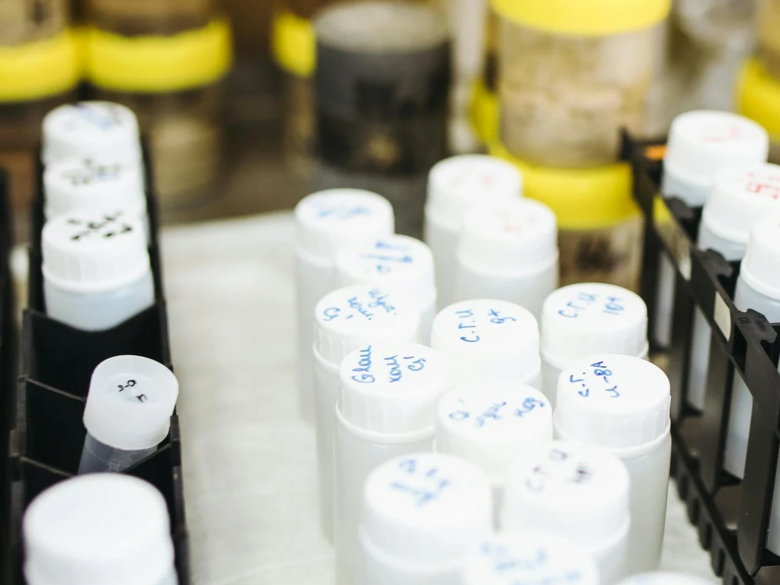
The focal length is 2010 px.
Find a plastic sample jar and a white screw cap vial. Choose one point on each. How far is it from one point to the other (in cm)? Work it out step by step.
Plastic sample jar: at (574, 42), depth ≈ 56.7 cm
White screw cap vial: at (628, 433), depth ≈ 44.2 cm
Difference in the image plane ≈ 9.6 cm
Depth difference = 56.7 − 44.2 = 12.5 cm
Distance = √(difference in the image plane² + depth difference²) = √(9.6² + 12.5²) = 15.8 cm
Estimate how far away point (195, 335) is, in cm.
57.5
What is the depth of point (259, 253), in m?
0.626
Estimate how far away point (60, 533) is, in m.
0.402
